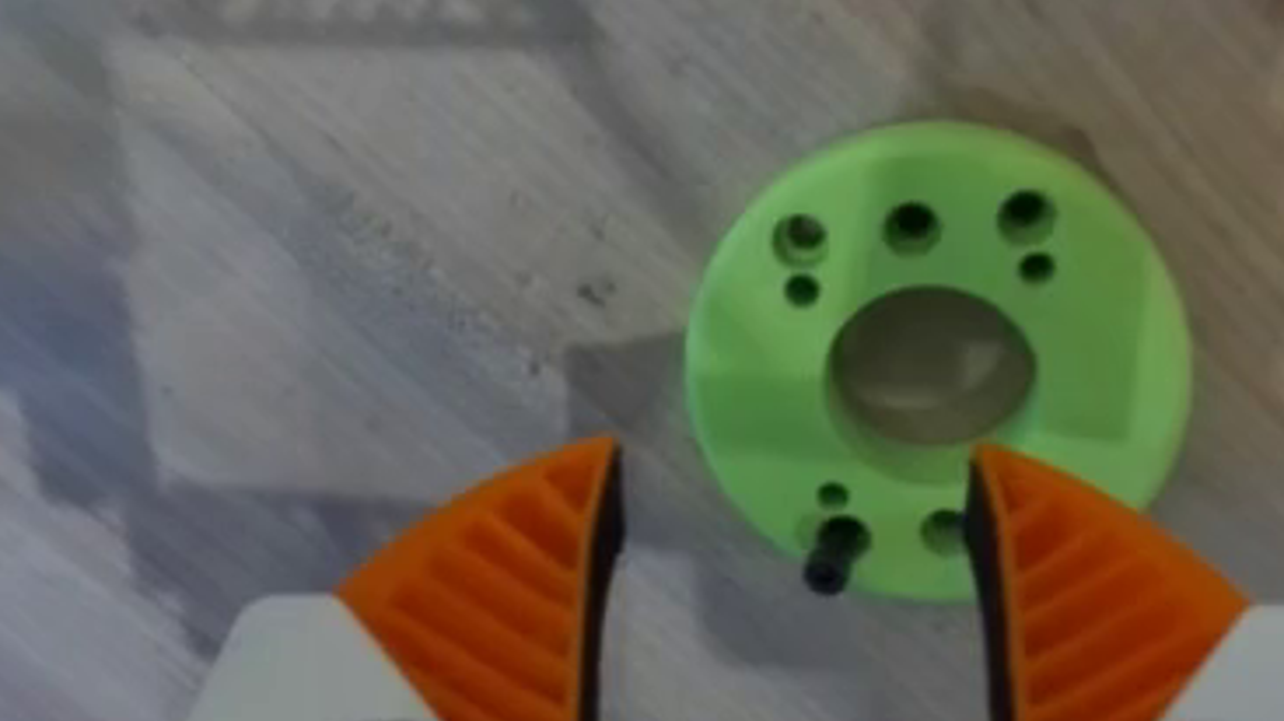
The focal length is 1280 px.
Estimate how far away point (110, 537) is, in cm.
28.3
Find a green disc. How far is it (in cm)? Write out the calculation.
Pixel: (935, 313)
Edge pixels: (712, 468), (1147, 242)
Size in pixels = √((1147 - 712)² + (468 - 242)²) = 490 px
Real size ≈ 8.5 cm
Depth = focal length · real size / size in pixels = 1280 · 8.5 / 490 = 22.2 cm
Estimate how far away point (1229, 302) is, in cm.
22.8
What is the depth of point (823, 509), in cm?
23.5
